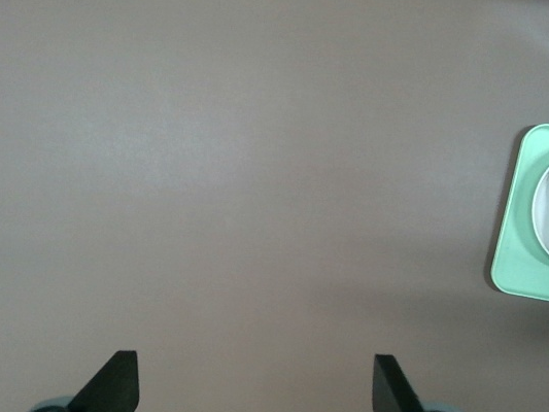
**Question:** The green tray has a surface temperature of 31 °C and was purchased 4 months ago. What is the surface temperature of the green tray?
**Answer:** The surface temperature of the green tray is 31 °C.

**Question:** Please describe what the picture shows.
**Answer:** The picture shows a mostly bare, greyish-brown surface with part of a mint-green tray holding a round white item at the right edge, and two dark gripper fingers at the bottom.

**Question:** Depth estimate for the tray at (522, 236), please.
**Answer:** 613 millimetres

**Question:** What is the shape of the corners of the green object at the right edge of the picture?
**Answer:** The corners of the green object are rounded.

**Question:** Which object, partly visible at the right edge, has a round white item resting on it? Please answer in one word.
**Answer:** Tray

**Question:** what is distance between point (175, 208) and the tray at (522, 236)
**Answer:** 546 millimetres

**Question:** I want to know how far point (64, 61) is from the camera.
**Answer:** 627 millimetres

